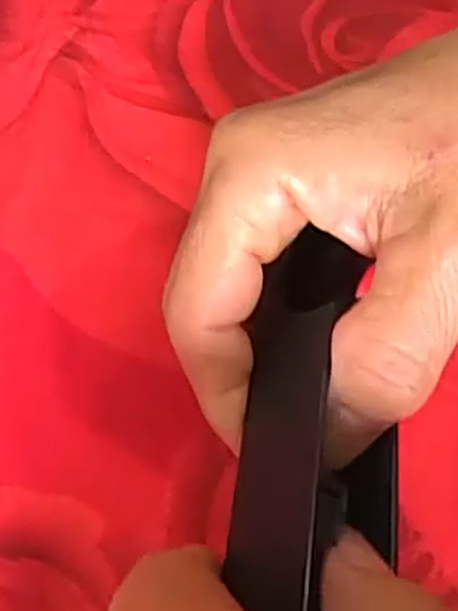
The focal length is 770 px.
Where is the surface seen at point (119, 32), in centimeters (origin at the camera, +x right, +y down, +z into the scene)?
(-5.0, -12.3, 33.6)

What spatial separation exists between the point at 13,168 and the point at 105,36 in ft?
0.294

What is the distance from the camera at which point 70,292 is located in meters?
0.247

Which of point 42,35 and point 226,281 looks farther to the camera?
point 42,35

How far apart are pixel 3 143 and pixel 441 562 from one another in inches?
8.04

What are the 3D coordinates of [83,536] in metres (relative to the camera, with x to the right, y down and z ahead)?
(-0.036, 0.056, 0.205)

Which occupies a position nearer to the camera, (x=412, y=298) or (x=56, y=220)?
(x=412, y=298)

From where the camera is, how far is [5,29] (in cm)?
34.0

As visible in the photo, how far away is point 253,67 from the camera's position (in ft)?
1.082

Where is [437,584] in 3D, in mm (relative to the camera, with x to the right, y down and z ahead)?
(51, 67, 204)

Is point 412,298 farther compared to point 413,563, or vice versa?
point 413,563

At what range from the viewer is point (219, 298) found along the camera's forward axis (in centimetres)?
18.7

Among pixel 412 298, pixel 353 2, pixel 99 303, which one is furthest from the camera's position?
pixel 353 2

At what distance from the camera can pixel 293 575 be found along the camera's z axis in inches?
7.08

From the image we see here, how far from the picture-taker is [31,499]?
0.206 meters

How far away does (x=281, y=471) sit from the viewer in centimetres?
19.2

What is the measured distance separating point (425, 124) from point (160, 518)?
119 mm

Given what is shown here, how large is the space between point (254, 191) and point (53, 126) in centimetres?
13.7

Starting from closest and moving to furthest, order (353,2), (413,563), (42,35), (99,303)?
(413,563)
(99,303)
(42,35)
(353,2)

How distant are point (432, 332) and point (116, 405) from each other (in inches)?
3.82

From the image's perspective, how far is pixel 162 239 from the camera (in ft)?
0.873

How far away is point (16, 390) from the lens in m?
0.223

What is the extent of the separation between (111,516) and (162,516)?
0.013 meters
